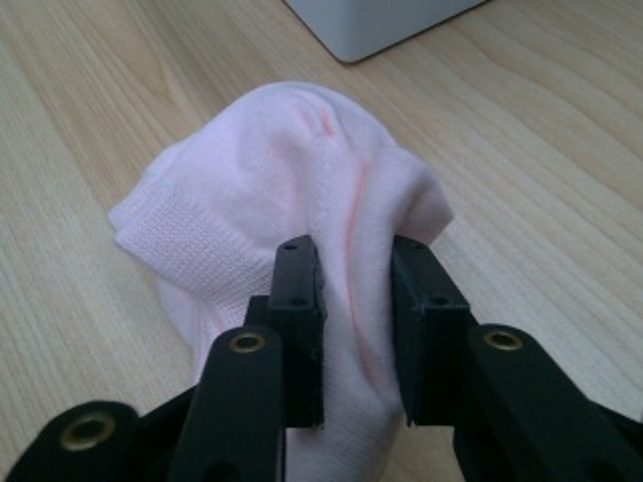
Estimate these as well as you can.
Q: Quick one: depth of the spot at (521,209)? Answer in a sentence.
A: Along the camera's viewing axis, the spot at (521,209) is 0.139 m out.
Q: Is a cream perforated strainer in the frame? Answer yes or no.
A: No
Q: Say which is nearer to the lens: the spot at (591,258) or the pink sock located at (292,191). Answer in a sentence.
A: Of the spot at (591,258) and the pink sock located at (292,191), the shallower in depth is the pink sock located at (292,191).
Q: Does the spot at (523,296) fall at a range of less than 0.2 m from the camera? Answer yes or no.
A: Yes
